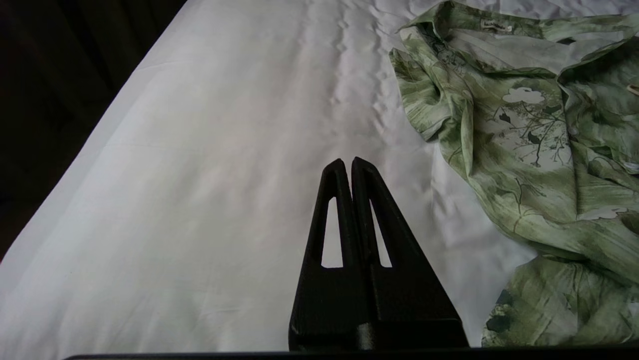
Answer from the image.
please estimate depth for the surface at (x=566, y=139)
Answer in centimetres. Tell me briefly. In camera coordinates, the surface at (x=566, y=139) has a depth of 38.1 cm.
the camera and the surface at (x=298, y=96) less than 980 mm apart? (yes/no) Yes
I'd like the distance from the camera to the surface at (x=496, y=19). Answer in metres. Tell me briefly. The depth of the surface at (x=496, y=19) is 0.588 m.
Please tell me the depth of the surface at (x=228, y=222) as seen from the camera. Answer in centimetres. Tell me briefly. The surface at (x=228, y=222) has a depth from the camera of 31.2 cm.
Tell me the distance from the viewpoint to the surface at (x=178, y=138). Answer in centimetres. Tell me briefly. In this image, the depth of the surface at (x=178, y=138) is roughly 37.3 cm.
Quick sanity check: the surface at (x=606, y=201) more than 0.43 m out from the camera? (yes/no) No
